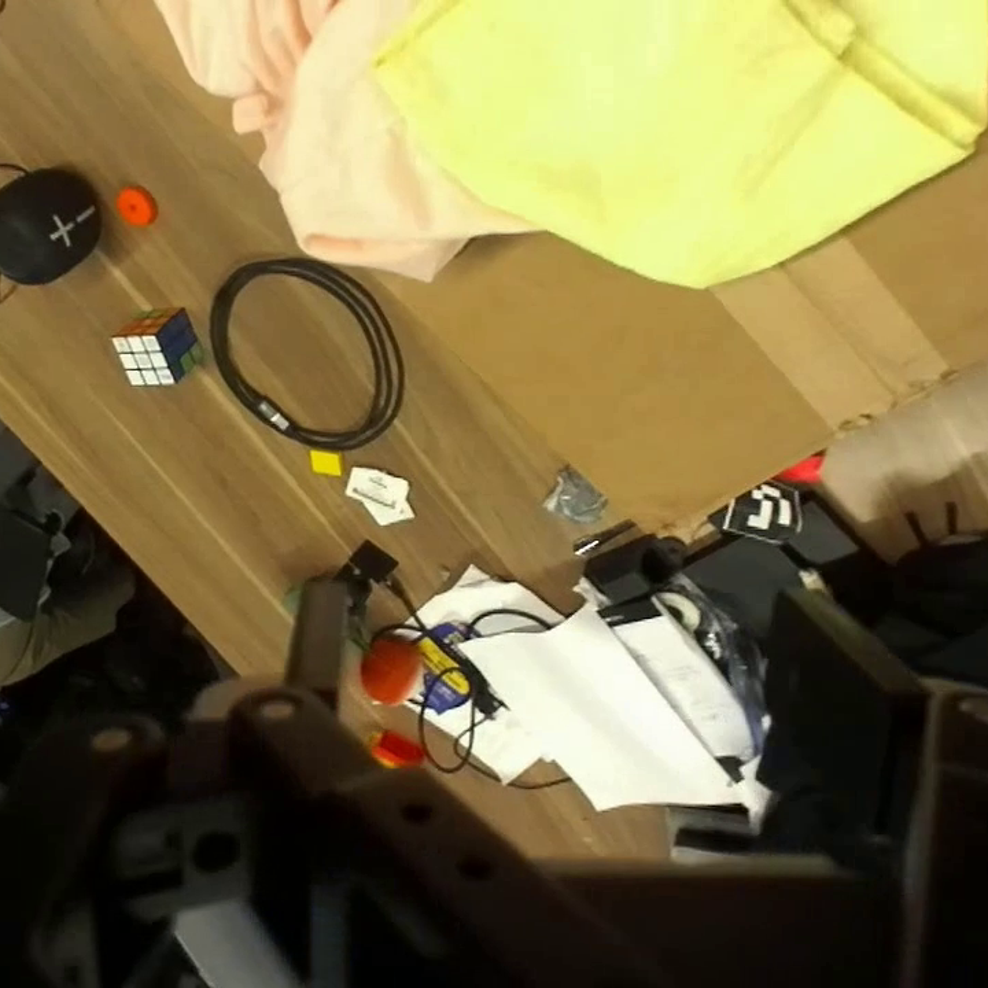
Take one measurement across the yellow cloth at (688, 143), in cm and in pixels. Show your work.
Physical span: about 23.6 cm
Endpoints: (419, 143), (973, 143)
Apparent span = 973 - 419 = 554 px
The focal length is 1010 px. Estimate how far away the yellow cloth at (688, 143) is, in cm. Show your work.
Distance from the camera = focal length * physical span / apparent span = 1010 * 23.6 / 554 = 43.0 cm
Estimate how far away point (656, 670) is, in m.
1.027
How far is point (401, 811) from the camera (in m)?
0.094
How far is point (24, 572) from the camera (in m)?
1.655
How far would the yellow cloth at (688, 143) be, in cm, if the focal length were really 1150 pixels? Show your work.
Distance from the camera = focal length * physical span / apparent span = 1150 * 23.6 / 554 = 49.0 cm
